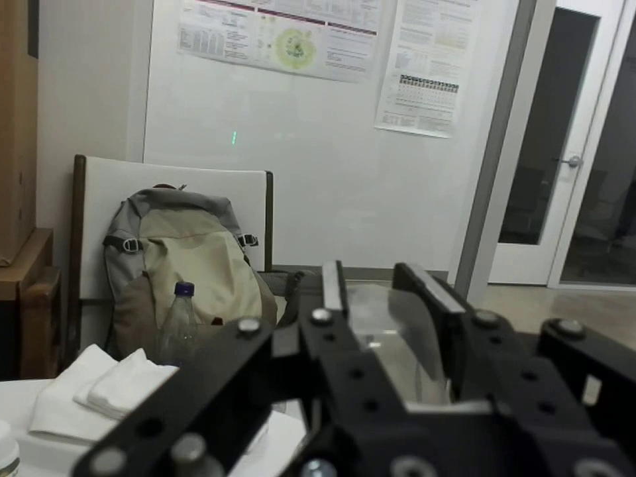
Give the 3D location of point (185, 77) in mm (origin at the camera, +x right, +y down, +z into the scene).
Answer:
(-459, -557, 1647)

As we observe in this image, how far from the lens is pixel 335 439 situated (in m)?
0.09

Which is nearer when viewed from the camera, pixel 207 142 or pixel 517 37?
pixel 517 37

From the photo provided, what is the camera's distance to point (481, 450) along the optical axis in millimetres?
89

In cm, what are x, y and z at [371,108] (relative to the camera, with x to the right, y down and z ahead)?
(21.3, -52.8, 199.4)

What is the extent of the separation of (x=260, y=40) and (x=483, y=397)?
1.79 meters

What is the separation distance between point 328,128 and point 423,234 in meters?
0.70

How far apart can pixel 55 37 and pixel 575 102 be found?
307.0cm

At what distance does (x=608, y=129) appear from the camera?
11.137ft

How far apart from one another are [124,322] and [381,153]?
1359mm

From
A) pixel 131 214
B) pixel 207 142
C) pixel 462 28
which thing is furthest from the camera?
pixel 462 28

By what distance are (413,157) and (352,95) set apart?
0.39 meters

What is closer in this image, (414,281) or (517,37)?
(414,281)

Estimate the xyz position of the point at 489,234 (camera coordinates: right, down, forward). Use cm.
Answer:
(49.7, -1.3, 146.1)

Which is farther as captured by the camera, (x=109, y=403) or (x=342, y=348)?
(x=109, y=403)

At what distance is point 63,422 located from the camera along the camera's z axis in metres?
0.43

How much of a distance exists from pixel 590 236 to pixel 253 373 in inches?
157.11

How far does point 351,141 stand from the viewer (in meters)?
1.99

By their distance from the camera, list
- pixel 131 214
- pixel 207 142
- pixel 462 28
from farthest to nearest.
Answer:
1. pixel 462 28
2. pixel 207 142
3. pixel 131 214

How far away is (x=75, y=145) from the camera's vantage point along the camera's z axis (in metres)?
1.38

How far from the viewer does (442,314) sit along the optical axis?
14.0cm

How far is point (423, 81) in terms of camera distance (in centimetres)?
206.8

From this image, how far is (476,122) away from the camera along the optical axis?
7.253 ft
